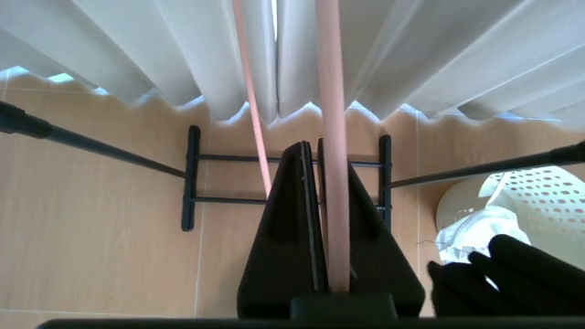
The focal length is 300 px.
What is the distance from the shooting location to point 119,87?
1.07m

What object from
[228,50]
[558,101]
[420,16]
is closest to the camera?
[420,16]

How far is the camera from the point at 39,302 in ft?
3.54

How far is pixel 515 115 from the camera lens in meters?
1.26

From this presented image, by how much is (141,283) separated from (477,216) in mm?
1163

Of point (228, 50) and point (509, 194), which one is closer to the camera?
point (228, 50)

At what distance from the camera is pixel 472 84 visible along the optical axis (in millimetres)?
910

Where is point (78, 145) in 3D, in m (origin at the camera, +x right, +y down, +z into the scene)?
(-0.326, -0.030, 0.455)

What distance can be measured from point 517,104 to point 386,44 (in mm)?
630

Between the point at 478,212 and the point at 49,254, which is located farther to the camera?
the point at 49,254

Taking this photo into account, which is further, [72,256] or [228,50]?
[72,256]

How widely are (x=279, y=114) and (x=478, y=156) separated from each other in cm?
86.0

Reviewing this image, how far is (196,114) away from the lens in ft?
4.04

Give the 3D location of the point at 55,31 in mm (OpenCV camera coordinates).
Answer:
(-583, -332, 734)

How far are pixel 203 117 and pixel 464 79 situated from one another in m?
0.95

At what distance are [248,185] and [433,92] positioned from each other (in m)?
0.77

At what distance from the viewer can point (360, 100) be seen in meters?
1.19

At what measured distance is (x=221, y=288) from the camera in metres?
1.12

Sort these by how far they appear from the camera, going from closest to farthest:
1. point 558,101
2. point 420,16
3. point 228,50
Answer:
point 420,16
point 228,50
point 558,101

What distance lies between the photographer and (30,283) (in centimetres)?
108.9

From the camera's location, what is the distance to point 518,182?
1.08m

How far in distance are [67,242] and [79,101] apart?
0.57m

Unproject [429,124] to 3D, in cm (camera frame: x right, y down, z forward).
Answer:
(59.1, -17.3, 126.9)
